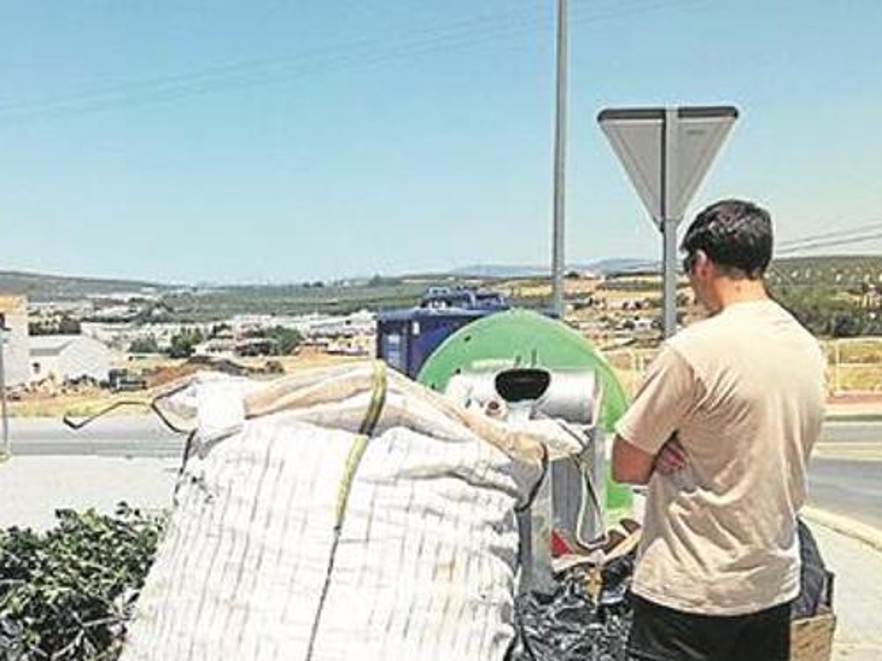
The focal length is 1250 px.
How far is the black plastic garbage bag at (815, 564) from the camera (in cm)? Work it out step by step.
Endpoints: (803, 520), (799, 619)
Real size: about 37.8 cm
Apparent size = sqrt((803 - 799)^2 + (619 - 520)^2) = 99 px
Distance = focal length * real size / apparent size = 1250 * 37.8 / 99 = 477.3 cm
